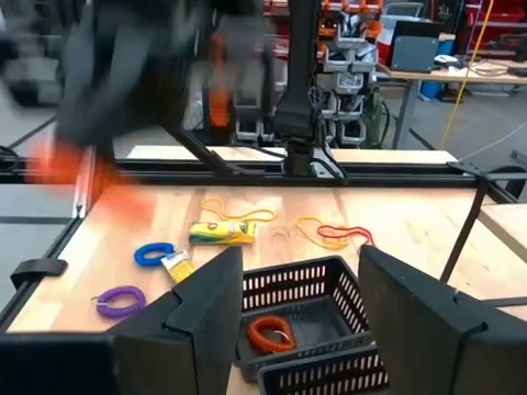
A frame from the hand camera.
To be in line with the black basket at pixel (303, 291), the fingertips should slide 1.3 inches to the right.
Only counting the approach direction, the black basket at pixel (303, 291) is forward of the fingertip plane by 10.3 inches.
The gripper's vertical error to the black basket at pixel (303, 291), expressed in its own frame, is 7.7 inches down.
